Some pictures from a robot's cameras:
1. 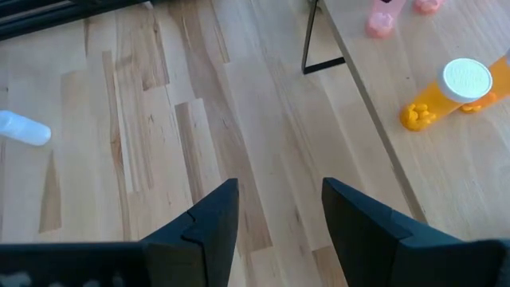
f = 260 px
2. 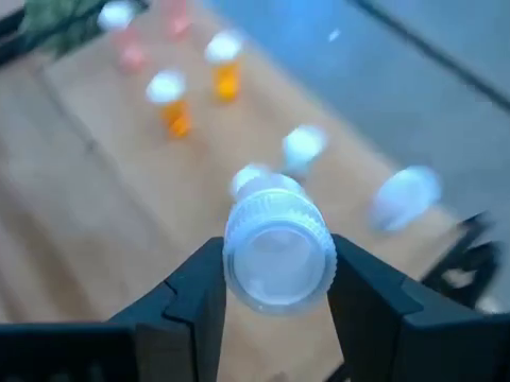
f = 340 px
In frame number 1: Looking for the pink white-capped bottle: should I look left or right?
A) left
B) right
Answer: B
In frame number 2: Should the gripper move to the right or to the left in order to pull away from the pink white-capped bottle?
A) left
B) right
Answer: B
